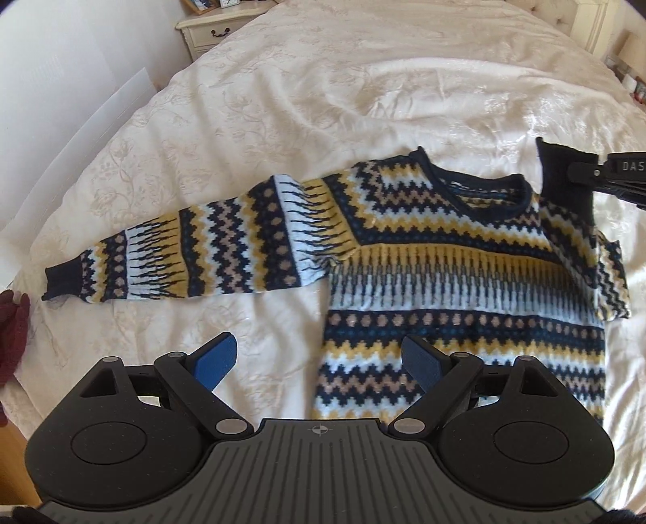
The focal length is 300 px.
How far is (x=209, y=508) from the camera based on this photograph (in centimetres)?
3.6

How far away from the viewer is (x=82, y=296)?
28.7 cm

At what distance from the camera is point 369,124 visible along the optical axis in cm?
41.0

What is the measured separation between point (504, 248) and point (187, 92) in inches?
24.44

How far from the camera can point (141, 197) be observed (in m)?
0.370

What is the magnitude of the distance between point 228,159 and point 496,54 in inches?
33.25

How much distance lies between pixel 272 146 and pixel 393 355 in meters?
0.335

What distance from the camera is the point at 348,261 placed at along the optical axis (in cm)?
33.2

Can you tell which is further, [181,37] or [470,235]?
[181,37]

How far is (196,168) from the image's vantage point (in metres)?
0.390

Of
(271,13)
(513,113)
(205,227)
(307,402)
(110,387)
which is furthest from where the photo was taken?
(271,13)

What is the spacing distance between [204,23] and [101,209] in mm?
1226

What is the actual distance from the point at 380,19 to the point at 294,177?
29.56 inches

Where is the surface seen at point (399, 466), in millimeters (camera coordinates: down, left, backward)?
(39, -15, -48)

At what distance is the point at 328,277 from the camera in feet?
1.073

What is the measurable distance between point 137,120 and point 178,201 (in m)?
0.254

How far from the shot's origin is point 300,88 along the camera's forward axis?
0.494m

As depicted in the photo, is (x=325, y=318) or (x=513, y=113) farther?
(x=513, y=113)

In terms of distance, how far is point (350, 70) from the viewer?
0.523m

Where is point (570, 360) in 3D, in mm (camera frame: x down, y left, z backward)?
(112, -299, -260)

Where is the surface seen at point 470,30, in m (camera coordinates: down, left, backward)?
(-0.811, -0.498, -0.687)

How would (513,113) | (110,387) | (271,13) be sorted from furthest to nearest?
(271,13), (513,113), (110,387)

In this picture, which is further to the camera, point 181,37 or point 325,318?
point 181,37
